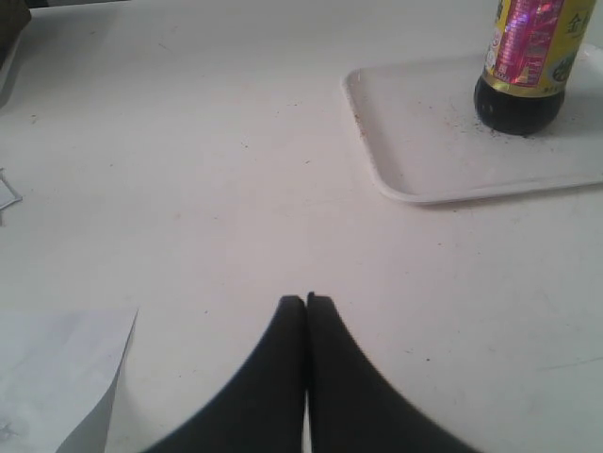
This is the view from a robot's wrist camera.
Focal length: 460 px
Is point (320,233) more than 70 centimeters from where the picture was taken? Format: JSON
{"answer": false}
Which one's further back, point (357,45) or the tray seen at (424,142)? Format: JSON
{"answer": "point (357,45)"}
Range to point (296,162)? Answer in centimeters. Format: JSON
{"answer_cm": 37.0}
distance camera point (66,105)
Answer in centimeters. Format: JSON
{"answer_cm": 45.1}
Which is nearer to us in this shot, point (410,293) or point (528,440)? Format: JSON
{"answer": "point (528,440)"}
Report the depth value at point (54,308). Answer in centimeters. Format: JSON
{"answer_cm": 28.2}
